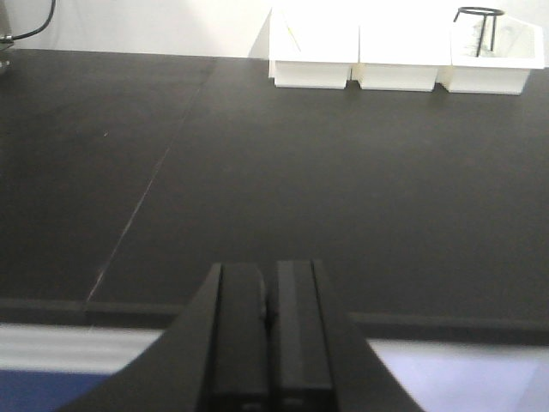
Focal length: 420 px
<question>Of the surface at <511, 64> and the surface at <479, 227>, which sits deeper in the scene?
[a] the surface at <479, 227>
[b] the surface at <511, 64></question>
<answer>[b]</answer>
<question>In this picture, how far from the camera is the surface at <458, 159>?
[a] 54.7 centimeters
[b] 26.8 centimeters
[c] 13.1 centimeters</question>
<answer>[a]</answer>
<question>Find the distance between the surface at <304, 215> and the camera.
[a] 97.1 centimeters
[b] 63.8 centimeters
[c] 42.0 centimeters
[d] 147.6 centimeters</question>
<answer>[c]</answer>
<question>Which is farther out, the surface at <401, 153> or the surface at <232, 39>?
[a] the surface at <401, 153>
[b] the surface at <232, 39></question>
<answer>[b]</answer>
<question>Please verify whether the lens is less than 100 centimeters from the surface at <407, 183>.
[a] Yes
[b] No</question>
<answer>[a]</answer>
<question>what's the real distance the surface at <401, 153> to the surface at <458, 159>
[a] 4.7 centimeters
[b] 7.2 centimeters</question>
<answer>[b]</answer>
